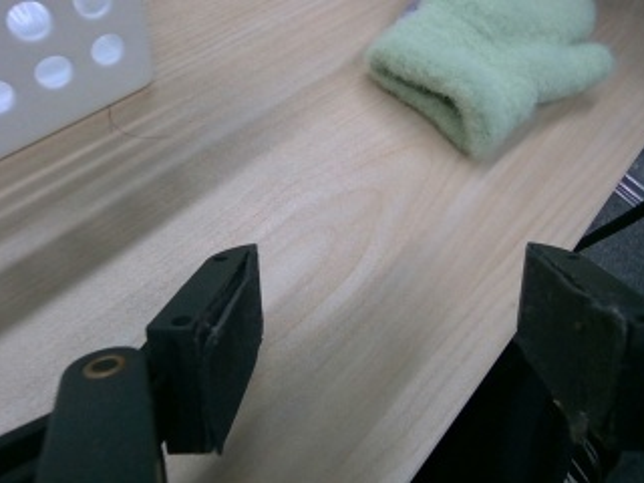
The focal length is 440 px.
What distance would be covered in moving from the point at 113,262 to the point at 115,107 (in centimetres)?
5.3

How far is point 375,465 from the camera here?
0.357 feet

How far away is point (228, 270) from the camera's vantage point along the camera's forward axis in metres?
0.084

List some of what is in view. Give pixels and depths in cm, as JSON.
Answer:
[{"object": "white perforated basket", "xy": [33, 81], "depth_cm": 11.5}]

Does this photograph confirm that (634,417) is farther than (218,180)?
No

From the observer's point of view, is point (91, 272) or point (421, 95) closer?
point (91, 272)

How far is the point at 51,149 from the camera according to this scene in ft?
0.431

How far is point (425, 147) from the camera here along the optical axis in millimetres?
157

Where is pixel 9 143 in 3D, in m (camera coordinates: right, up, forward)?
(-0.084, 0.026, 0.124)

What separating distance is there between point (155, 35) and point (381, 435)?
0.150m

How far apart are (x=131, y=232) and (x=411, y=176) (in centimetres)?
8.9

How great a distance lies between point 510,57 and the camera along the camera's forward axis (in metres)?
0.161

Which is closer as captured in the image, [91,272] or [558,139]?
[91,272]

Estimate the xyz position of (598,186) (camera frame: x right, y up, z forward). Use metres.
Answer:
(0.109, 0.022, 0.163)

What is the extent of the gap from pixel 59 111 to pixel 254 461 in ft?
0.353

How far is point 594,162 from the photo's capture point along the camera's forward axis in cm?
16.8

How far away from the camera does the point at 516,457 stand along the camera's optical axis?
19.1 cm

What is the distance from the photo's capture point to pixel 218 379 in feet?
0.236
